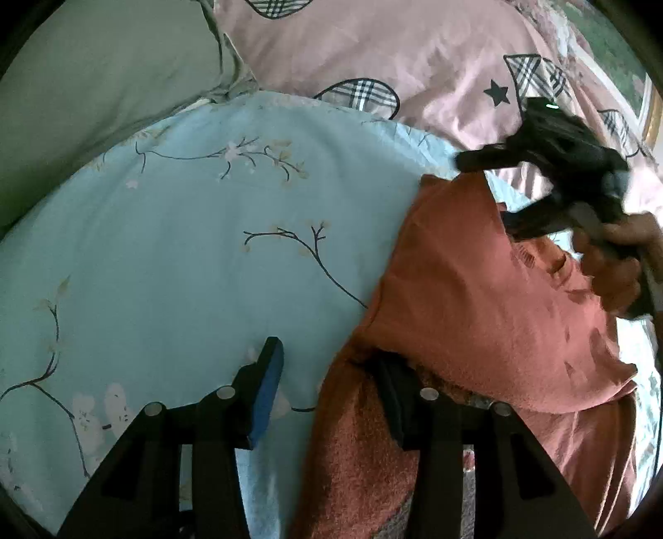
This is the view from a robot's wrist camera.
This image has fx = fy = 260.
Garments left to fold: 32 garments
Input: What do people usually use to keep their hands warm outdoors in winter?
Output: gloves or mittens
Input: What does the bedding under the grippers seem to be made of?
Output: fabric
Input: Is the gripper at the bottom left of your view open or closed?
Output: The gripper at the bottom left is open.
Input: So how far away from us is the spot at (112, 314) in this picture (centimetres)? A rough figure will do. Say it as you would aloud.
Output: Ten centimetres
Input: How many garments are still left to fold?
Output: 32 garments
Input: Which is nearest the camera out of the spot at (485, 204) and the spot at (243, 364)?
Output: The spot at (243, 364)
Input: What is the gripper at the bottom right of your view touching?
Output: a rust-orange piece of clothing
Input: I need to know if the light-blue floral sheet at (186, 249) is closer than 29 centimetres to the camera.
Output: Yes
